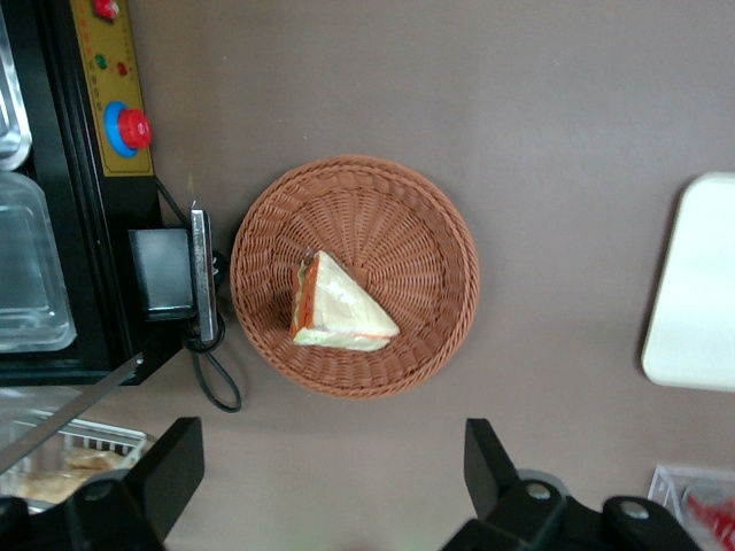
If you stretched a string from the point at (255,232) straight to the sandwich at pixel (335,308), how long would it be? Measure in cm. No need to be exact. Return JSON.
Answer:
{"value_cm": 13}
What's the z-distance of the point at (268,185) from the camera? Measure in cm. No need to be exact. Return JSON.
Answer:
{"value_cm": 55}
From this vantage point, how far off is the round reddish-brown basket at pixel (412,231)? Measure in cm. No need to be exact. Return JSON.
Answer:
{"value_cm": 54}
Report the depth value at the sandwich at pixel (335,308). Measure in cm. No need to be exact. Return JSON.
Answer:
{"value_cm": 49}
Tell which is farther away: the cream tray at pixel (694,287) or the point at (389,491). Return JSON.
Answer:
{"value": "point at (389,491)"}
